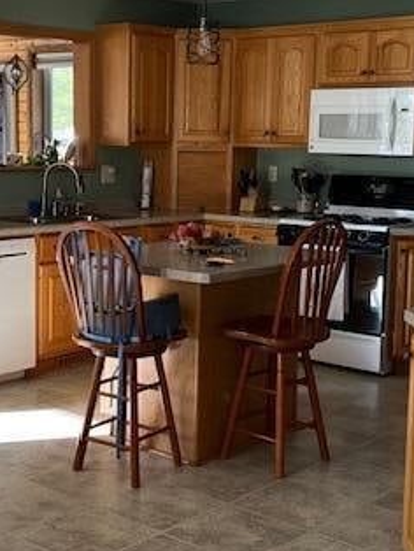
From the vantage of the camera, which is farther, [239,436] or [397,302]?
[397,302]

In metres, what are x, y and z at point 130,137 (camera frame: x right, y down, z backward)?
(-0.52, -0.93, -6.68)

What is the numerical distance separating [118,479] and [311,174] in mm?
3256

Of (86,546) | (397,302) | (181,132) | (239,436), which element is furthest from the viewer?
(181,132)

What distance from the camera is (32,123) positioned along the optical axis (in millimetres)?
7981

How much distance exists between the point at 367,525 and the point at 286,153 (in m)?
3.79

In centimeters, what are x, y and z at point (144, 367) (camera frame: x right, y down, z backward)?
(-28, 42, -445)

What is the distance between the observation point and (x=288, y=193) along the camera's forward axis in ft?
23.2

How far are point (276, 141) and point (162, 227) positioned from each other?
3.30 ft

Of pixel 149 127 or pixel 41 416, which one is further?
pixel 149 127

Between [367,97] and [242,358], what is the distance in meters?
2.45

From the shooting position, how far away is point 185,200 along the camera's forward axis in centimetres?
718

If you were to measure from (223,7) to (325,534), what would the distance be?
15.5 ft

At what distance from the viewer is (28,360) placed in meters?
5.63

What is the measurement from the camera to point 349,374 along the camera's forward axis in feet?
19.7

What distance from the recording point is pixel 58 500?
12.6 ft

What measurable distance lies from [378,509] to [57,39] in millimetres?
3911

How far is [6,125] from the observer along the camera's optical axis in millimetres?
8015

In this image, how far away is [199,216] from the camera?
6.77 metres

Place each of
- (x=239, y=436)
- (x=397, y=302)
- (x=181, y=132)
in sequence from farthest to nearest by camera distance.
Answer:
(x=181, y=132) > (x=397, y=302) > (x=239, y=436)

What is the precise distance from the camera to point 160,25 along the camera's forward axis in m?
7.16

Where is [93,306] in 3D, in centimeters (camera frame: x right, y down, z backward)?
(-46, 13, -401)

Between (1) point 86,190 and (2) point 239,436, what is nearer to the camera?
(2) point 239,436
